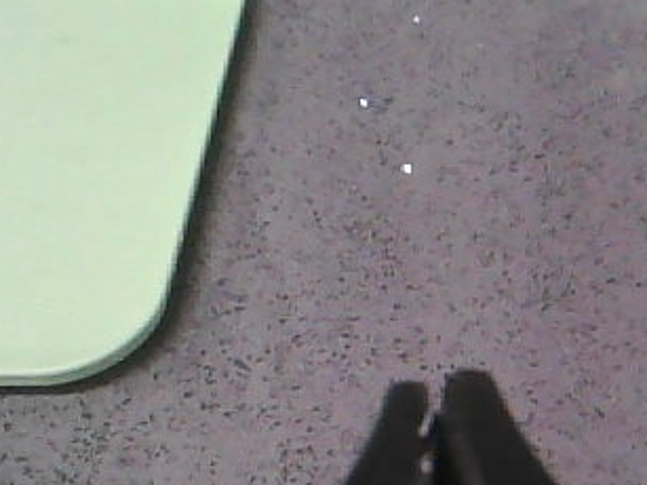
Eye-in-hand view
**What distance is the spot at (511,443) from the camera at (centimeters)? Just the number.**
9.6

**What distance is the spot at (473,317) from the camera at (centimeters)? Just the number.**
36.4

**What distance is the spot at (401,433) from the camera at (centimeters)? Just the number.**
9.9

